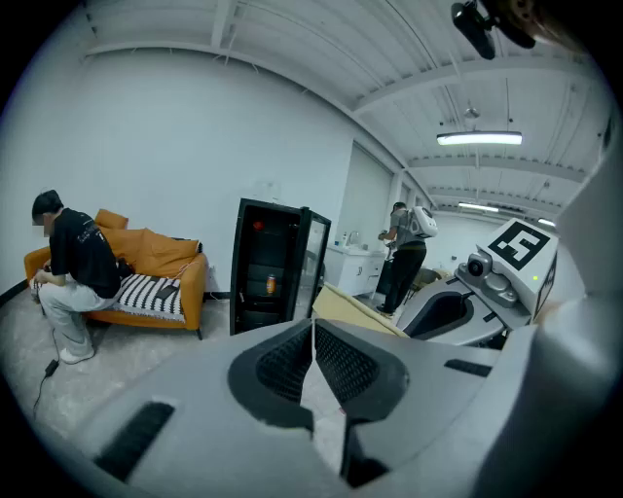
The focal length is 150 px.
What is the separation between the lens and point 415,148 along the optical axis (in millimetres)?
2090

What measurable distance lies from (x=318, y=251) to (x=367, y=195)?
1.870 m

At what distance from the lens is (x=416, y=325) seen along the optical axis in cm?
11.5

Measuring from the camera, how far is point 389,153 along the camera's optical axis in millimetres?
2303

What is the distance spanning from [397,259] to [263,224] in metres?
1.678

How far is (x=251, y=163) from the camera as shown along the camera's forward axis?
4.204 ft

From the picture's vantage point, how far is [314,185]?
170.2cm

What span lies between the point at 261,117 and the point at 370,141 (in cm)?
174.6

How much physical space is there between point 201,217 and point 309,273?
1.128 m

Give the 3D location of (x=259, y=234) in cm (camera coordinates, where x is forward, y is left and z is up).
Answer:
(102.6, 38.0, 9.7)

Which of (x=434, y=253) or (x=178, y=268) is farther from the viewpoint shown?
(x=434, y=253)

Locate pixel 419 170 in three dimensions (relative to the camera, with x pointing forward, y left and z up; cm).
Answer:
(270.3, -245.3, 178.3)

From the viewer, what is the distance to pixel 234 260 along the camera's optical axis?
2.514 feet

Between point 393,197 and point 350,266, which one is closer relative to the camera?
point 350,266

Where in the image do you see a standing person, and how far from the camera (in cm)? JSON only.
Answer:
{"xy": [404, 252], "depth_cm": 168.9}

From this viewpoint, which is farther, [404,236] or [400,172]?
[400,172]

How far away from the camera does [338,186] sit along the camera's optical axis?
189.8 centimetres

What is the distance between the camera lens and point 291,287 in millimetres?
836
